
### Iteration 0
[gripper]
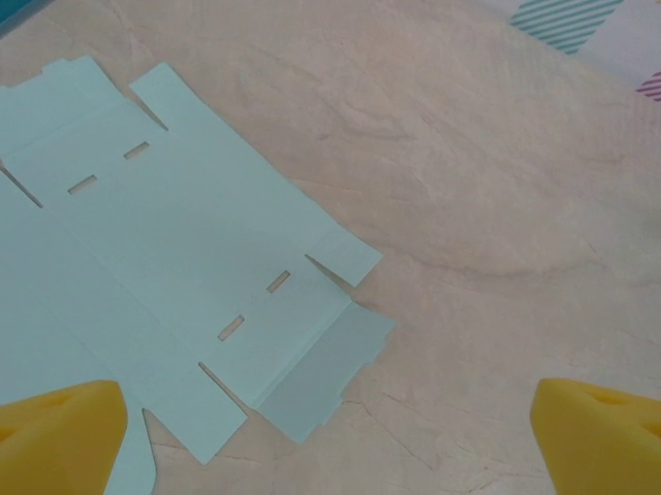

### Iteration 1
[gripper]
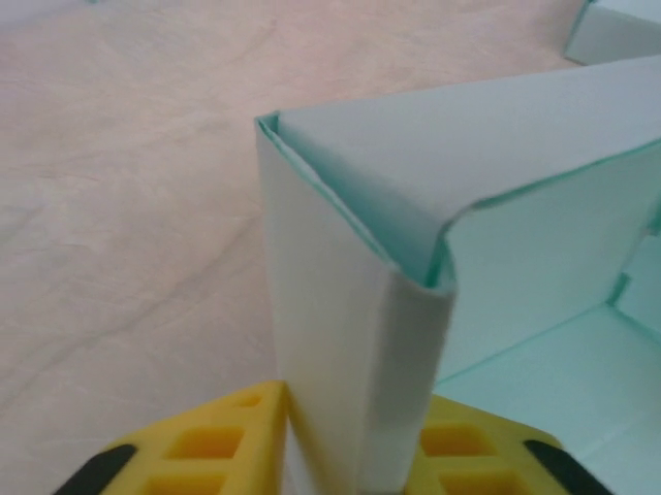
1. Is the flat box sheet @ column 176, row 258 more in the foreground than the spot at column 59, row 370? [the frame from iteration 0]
No.
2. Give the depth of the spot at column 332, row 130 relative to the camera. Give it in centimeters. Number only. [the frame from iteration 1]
7
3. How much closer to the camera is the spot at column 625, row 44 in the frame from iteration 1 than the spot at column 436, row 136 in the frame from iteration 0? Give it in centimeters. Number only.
11
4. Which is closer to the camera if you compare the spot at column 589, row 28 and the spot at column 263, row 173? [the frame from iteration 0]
spot at column 263, row 173
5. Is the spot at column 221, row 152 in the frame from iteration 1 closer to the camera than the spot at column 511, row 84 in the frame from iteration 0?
Yes.
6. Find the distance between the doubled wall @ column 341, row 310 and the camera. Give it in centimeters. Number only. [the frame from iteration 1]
5
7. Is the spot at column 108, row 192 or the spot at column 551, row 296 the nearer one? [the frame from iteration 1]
spot at column 551, row 296
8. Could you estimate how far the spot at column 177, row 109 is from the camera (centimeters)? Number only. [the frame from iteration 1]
31
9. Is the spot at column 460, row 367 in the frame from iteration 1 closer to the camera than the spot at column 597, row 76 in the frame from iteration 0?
Yes.
